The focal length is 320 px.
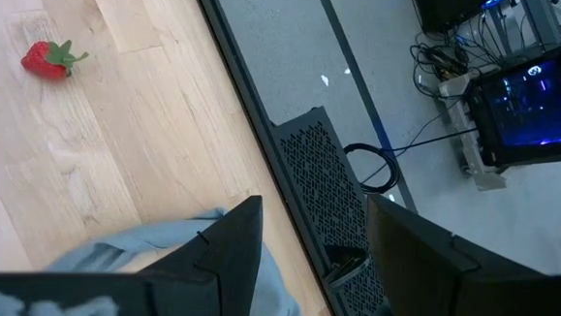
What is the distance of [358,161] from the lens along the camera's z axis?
1640 mm

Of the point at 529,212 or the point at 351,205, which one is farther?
the point at 529,212

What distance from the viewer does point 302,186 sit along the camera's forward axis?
76.1 cm

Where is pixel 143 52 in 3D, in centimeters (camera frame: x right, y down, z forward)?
(-15.5, -11.9, 35.3)

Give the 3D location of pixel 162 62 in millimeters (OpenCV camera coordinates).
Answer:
(-137, -111, 362)

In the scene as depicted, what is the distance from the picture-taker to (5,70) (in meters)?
0.290

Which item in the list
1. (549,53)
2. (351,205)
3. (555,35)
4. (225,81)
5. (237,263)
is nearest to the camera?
(237,263)

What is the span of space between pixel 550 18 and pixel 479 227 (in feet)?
4.308

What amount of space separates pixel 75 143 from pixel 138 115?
0.066 metres

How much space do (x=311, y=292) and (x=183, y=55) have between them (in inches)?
13.31

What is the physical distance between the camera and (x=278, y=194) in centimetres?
40.8

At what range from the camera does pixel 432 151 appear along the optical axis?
1.971 metres

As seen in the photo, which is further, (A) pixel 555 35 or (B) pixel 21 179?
(A) pixel 555 35

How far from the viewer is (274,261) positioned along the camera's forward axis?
0.357m

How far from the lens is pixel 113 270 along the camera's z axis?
29.0 centimetres

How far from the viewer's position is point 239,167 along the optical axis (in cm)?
38.9

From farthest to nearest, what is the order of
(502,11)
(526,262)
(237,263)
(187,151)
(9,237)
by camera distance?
(526,262) → (502,11) → (187,151) → (9,237) → (237,263)

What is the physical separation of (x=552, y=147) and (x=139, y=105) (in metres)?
2.133

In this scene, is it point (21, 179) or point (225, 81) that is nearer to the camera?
point (21, 179)

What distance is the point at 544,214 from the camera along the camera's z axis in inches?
100.03

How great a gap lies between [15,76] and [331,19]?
5.528ft

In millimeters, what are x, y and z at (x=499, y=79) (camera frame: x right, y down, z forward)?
(1288, -465, 1817)

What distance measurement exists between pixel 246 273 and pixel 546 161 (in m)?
2.243
